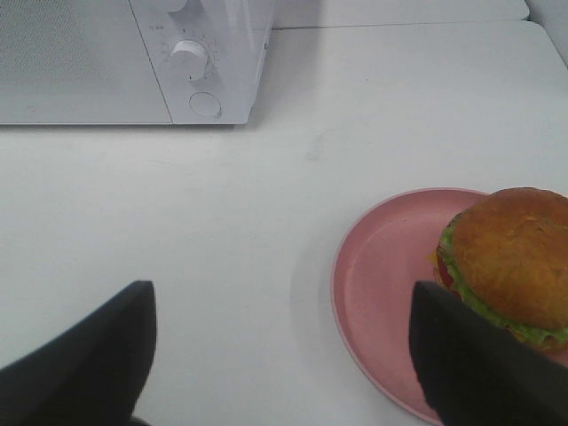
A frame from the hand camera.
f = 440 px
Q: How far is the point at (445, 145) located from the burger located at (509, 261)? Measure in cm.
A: Somewhere around 25.2 cm.
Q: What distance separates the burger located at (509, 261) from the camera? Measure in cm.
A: Around 27.1 cm.
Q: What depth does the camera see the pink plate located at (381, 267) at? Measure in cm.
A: Roughly 39.1 cm.
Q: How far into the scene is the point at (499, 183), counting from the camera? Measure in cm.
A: The camera is 45.7 cm from the point at (499, 183).
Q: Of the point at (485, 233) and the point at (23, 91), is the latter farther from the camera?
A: yes
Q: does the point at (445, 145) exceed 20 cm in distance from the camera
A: yes
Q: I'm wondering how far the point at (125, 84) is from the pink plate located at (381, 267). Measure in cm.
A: roughly 34.3 cm
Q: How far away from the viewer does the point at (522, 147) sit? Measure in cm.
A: Around 48.8 cm.
